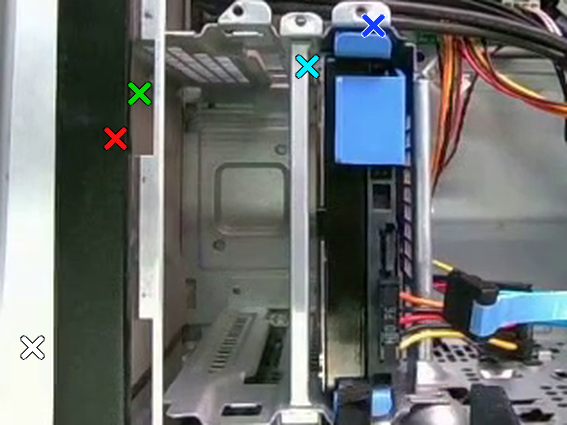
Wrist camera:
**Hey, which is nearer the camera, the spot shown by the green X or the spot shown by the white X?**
the spot shown by the green X

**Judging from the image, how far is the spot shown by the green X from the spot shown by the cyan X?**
about 4.9 centimetres

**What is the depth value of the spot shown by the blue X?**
about 20.2 centimetres

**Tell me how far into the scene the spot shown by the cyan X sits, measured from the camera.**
about 20.9 centimetres

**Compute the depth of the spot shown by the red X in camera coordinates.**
about 19.3 centimetres

